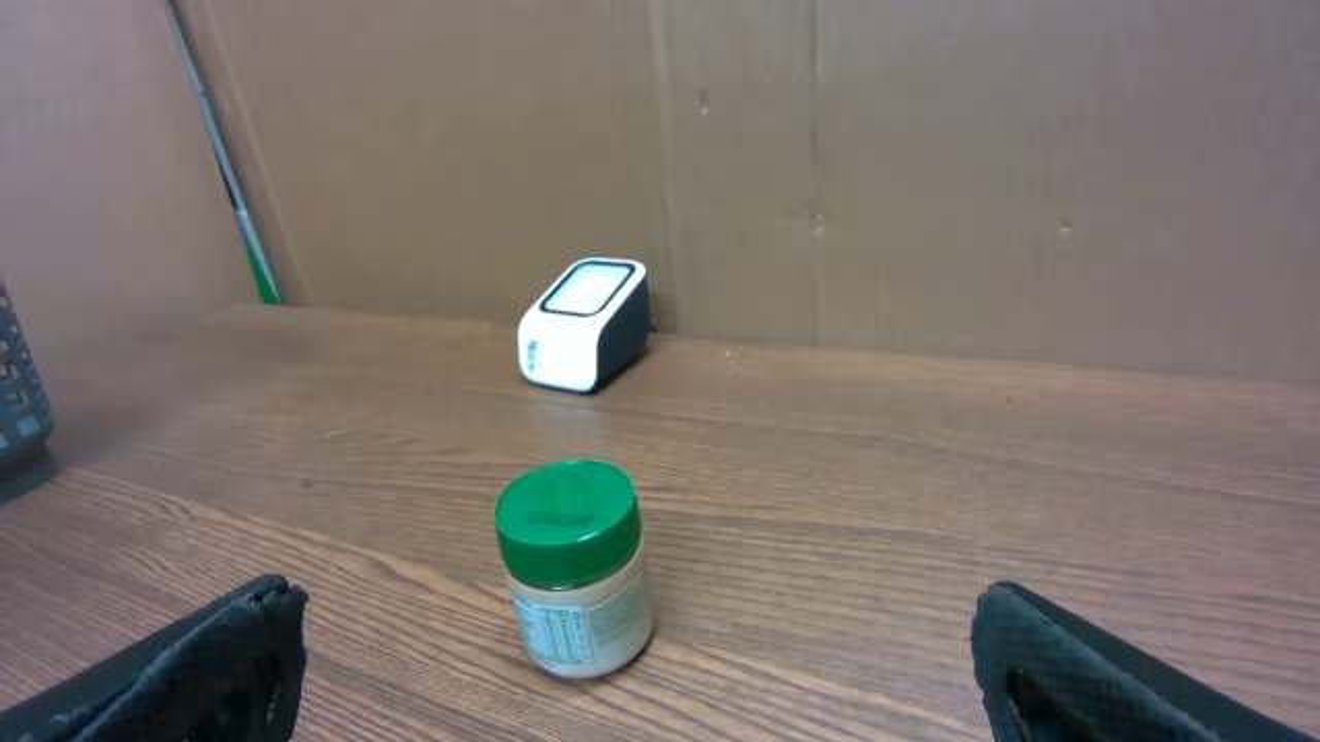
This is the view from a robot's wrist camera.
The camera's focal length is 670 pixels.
1. Tell me how wide the green-lidded jar at <566, 512> is. (in cm) Digits only.
6.1
2. Is the breadth of the small white scanner at <584, 328> smaller than 7.7 cm?
No.
